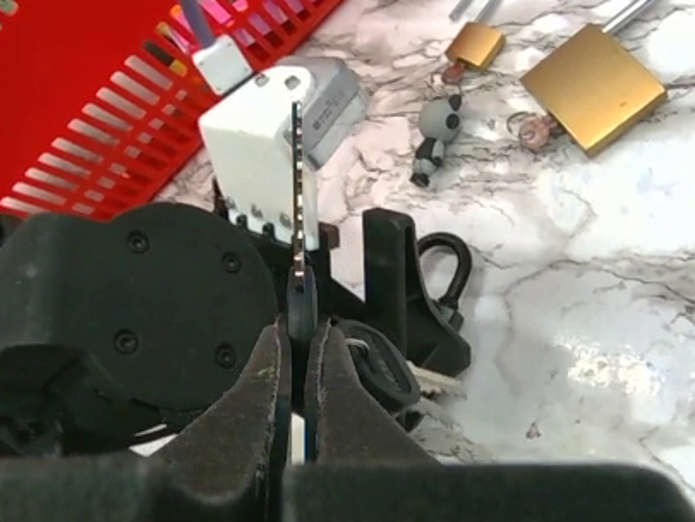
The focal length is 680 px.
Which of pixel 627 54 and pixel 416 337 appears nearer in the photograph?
pixel 416 337

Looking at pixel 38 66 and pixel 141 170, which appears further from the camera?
pixel 141 170

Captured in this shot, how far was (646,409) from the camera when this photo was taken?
317 millimetres

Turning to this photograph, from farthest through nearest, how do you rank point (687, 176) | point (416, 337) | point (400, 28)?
point (400, 28), point (687, 176), point (416, 337)

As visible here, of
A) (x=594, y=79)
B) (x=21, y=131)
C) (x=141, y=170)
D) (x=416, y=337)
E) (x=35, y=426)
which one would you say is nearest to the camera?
(x=35, y=426)

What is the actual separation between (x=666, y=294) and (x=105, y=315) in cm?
27.0

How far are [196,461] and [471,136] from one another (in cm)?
36.5

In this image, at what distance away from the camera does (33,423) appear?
0.20m

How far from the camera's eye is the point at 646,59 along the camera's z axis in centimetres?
37.3

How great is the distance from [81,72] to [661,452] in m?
0.40

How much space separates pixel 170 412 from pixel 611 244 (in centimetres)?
26.0

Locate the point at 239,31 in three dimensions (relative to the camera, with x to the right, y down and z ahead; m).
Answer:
(-0.077, -0.163, 0.476)

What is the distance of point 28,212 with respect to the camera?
1.599 feet

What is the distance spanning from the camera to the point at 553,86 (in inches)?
14.95

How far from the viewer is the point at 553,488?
3.3cm

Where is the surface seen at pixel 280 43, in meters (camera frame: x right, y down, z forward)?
(-0.051, -0.164, 0.507)

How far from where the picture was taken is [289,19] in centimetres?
49.6

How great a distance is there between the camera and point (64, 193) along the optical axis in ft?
1.62

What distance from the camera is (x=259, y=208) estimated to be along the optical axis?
0.929 ft

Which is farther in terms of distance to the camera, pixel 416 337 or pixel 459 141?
pixel 459 141

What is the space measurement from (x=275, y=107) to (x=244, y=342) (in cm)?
10.2

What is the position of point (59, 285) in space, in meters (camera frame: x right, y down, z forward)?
(-0.070, 0.006, 0.161)
